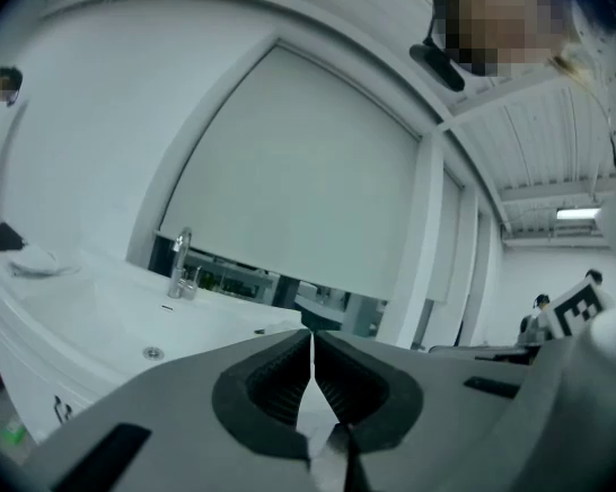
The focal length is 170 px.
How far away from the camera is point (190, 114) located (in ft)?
1.785

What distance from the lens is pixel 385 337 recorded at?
1.117 metres

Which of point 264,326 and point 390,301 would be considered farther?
point 390,301

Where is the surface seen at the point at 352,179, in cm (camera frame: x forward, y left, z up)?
(104.5, -28.9, 43.0)

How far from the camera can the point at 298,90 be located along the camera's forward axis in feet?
2.939

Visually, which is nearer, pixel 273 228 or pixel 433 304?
pixel 273 228

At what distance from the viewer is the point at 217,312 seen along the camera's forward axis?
21.63 inches

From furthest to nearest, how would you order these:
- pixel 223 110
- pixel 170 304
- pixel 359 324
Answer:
pixel 359 324, pixel 223 110, pixel 170 304

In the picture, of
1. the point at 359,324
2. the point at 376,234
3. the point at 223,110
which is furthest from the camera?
the point at 359,324

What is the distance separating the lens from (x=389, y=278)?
118.5 centimetres

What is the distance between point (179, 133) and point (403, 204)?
1.484 m

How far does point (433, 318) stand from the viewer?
1597mm

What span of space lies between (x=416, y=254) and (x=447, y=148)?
1.267m

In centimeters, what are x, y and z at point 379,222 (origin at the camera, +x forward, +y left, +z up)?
(113.5, -50.2, 16.3)

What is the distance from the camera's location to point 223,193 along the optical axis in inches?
30.50

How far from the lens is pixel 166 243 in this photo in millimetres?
771

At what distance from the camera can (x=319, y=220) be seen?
96.5 cm

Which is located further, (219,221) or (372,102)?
(372,102)

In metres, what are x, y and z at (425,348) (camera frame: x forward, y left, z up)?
(1.542, -1.350, -1.173)

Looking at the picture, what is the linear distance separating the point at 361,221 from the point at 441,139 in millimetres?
1349

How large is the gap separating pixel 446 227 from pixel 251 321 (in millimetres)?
2000

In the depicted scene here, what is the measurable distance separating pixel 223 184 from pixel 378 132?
3.929 feet

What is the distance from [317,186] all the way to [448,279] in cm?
177.0
